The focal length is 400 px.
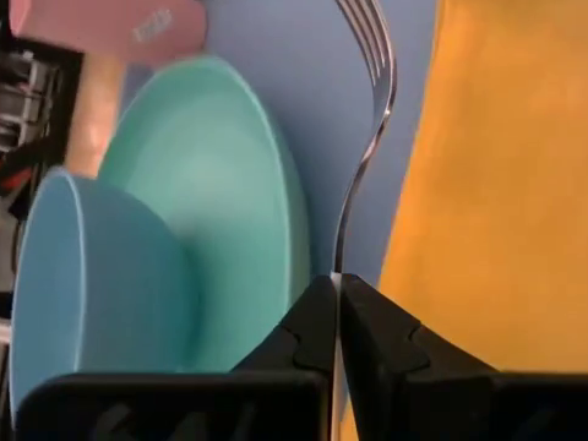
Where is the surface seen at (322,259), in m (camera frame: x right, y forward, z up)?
(0.013, 0.182, -0.018)

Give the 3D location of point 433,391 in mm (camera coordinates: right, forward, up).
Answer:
(17, 48, -21)

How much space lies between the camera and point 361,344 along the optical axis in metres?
0.08

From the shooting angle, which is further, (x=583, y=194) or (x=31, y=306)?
(x=31, y=306)

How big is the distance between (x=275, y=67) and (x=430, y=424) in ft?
0.71

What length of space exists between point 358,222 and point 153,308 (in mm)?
106

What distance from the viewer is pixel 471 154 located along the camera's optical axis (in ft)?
0.44

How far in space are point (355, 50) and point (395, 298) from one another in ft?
0.38

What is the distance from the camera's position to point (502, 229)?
12.5cm

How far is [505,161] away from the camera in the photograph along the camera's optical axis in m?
0.13

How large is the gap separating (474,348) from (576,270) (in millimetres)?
38

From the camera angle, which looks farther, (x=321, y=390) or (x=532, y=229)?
(x=532, y=229)

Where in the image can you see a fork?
[369, 148]

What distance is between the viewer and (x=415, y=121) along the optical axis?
15.6 centimetres

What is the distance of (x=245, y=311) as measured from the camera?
0.21m

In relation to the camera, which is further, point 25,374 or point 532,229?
point 25,374

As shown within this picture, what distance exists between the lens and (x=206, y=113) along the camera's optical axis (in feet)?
0.83

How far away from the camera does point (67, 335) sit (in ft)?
0.76
